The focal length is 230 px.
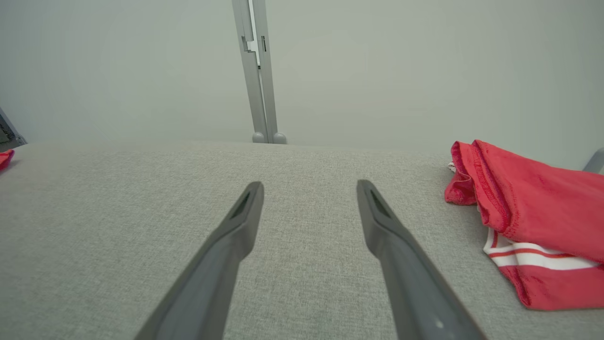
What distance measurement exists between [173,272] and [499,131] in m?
0.789

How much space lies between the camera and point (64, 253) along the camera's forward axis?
0.675ft

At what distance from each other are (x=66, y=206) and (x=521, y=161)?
0.516 metres

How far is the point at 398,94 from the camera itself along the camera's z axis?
23.76 inches

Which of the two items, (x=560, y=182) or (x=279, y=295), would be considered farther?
(x=560, y=182)

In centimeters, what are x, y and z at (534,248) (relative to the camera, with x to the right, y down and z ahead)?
(18.0, 6.1, 17.4)

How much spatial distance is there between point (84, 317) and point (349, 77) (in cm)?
62.3

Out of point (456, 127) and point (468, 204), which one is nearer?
point (468, 204)

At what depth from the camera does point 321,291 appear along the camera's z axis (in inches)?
6.81

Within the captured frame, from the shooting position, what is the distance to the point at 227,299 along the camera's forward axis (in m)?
0.068

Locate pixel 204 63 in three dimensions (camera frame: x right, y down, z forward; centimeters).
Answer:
(-26.8, -28.9, 63.1)

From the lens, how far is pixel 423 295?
0.198ft

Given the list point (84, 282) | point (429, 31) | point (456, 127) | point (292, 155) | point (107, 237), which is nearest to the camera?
point (84, 282)

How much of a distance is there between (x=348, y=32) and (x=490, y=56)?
33.5cm

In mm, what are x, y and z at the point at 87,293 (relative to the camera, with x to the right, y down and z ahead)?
(-169, 98, 176)

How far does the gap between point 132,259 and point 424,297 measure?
23.1cm

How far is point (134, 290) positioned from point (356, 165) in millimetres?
272

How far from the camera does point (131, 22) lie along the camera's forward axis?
597 millimetres

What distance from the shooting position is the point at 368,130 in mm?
669

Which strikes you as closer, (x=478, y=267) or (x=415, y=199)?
(x=478, y=267)

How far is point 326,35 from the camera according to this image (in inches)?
21.83

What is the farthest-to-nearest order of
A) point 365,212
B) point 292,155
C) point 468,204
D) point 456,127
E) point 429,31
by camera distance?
point 456,127
point 429,31
point 292,155
point 468,204
point 365,212

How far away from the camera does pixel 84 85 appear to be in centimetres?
71.4
